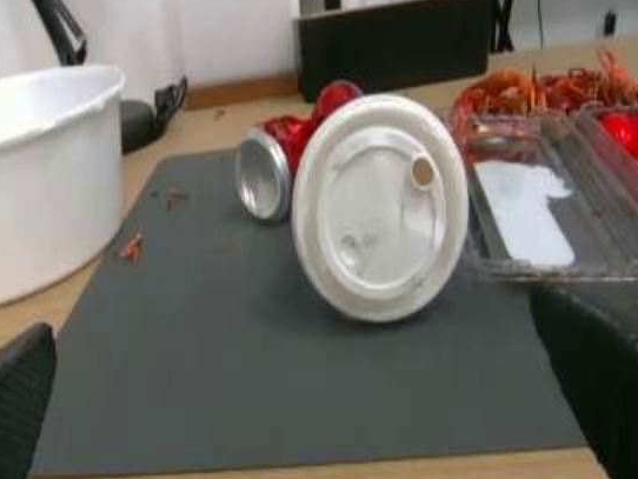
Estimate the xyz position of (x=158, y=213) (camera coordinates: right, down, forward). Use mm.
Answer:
(-140, -16, 484)

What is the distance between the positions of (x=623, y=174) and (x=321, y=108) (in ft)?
0.74

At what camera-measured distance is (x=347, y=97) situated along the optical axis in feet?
1.68

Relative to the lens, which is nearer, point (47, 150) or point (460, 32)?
point (47, 150)

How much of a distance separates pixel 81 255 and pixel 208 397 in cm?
18.4

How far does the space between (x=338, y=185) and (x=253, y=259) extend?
11.5 centimetres

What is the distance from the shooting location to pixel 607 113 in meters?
0.46

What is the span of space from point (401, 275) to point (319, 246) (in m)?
0.04

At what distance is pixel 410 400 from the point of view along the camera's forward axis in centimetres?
26.9

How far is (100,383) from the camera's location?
29.6 centimetres

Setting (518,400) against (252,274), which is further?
(252,274)

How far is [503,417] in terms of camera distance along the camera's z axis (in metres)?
0.26

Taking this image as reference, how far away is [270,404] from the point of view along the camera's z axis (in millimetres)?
273

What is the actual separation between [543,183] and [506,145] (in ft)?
0.21

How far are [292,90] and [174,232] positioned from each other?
0.38m

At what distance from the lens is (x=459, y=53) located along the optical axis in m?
0.73

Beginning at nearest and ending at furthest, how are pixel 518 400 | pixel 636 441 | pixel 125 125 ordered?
1. pixel 636 441
2. pixel 518 400
3. pixel 125 125

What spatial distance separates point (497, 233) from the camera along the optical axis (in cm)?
36.4

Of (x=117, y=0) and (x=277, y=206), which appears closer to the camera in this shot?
(x=277, y=206)

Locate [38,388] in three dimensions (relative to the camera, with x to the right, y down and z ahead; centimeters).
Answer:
(-5.3, 2.1, 10.2)

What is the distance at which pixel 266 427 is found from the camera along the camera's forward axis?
26.1 cm

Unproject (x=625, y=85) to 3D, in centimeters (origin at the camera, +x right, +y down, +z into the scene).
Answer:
(25.2, -9.6, 52.3)

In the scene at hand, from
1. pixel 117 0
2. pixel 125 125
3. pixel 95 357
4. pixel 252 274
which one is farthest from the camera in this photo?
pixel 117 0
